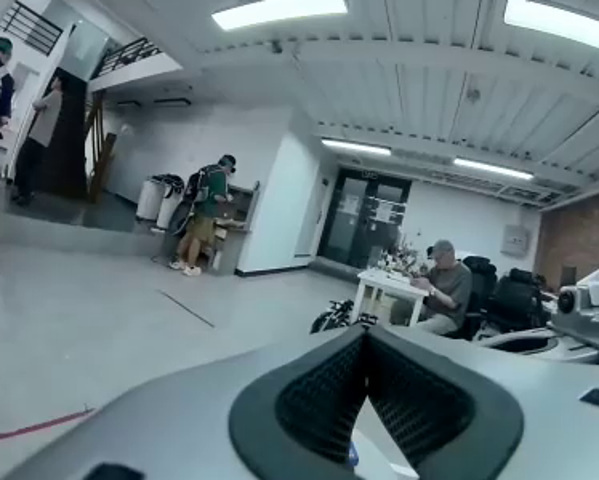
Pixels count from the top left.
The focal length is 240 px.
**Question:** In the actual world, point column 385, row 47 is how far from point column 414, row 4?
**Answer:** Best guess: 0.52 m.

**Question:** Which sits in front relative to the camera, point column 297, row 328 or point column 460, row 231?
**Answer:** It's point column 297, row 328.

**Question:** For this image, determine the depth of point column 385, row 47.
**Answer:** About 1.67 m from the camera.

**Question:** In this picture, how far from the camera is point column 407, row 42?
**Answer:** About 1.57 m from the camera.

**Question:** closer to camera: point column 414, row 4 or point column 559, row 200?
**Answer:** Point column 414, row 4, I think.

